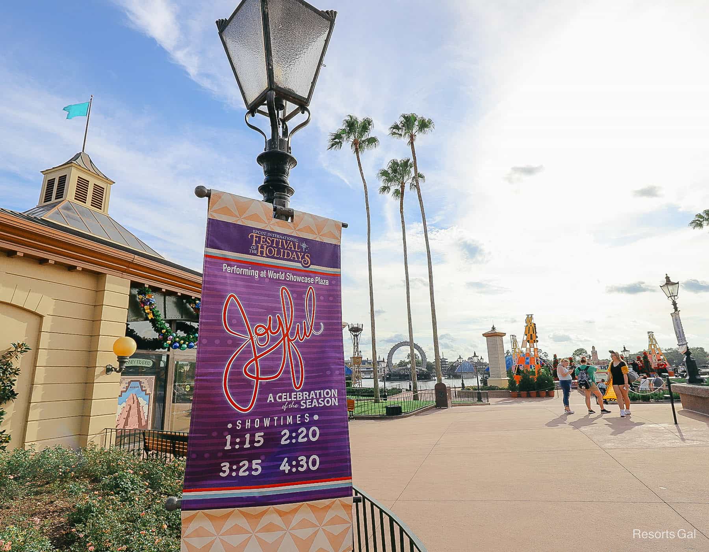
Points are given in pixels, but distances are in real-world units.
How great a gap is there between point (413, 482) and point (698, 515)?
3.77 m

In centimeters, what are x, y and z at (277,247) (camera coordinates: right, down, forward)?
(-54, -20, 273)

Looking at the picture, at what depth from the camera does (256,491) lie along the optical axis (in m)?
2.27

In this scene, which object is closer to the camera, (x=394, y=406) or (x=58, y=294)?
(x=58, y=294)

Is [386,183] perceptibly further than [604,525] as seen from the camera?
Yes

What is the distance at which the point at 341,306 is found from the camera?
9.70 ft

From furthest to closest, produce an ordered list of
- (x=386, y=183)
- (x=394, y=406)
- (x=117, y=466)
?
(x=386, y=183)
(x=394, y=406)
(x=117, y=466)

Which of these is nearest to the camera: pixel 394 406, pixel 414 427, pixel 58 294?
pixel 58 294

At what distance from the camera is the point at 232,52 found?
11.1 ft

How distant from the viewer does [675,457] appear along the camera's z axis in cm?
678

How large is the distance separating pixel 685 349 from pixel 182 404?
20.2 meters

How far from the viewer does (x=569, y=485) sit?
5.88m

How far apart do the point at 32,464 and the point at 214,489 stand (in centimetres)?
652

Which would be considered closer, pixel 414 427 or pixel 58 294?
pixel 58 294

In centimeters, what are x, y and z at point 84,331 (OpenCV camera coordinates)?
(-622, 128, 899)

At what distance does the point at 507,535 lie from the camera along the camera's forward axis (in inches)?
175

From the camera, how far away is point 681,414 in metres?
11.4

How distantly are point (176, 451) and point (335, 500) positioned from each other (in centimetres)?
706

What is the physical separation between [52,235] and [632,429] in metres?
13.9

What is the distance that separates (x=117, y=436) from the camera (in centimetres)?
938

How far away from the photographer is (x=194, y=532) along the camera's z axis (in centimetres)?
216

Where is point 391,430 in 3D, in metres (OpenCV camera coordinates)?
(1.20, 5.04, 12.71)

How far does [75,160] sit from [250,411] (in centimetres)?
1487
